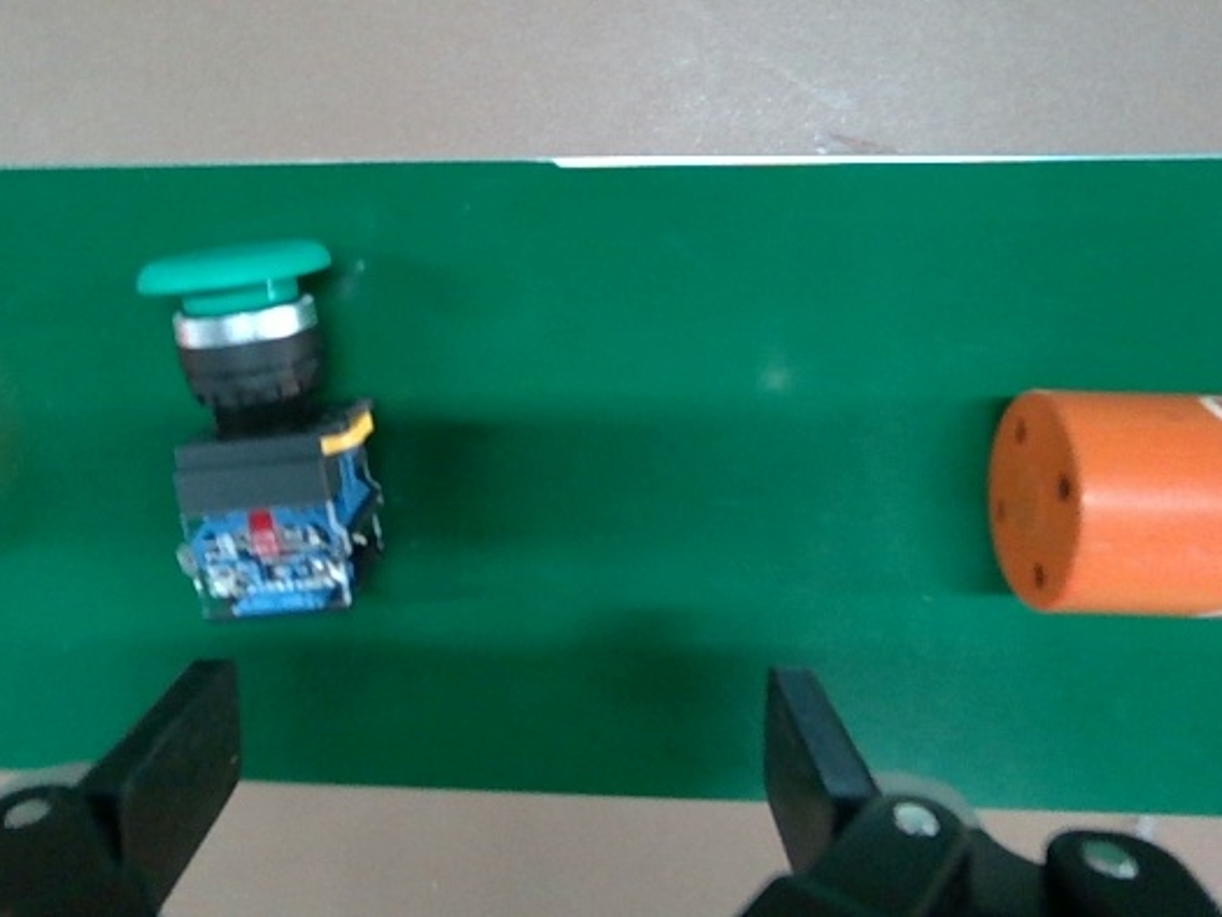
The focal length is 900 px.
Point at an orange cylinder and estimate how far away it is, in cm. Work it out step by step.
Location: (1134, 503)
Edges: (1146, 614), (1152, 397)
Size in the image = √((1152 − 1146)² + (614 − 397)²) = 217 px
True size ≈ 4.1 cm
Depth = focal length × true size ÷ size in the image = 900 × 4.1 ÷ 217 = 17.0 cm
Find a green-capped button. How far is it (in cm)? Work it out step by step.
Location: (229, 278)
Edges: (143, 293), (330, 265)
Size in the image = √((330 − 143)² + (293 − 265)²) = 189 px
True size ≈ 3.9 cm
Depth = focal length × true size ÷ size in the image = 900 × 3.9 ÷ 189 = 18.6 cm
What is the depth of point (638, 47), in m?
0.264
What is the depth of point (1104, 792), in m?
0.203
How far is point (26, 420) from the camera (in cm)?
21.3
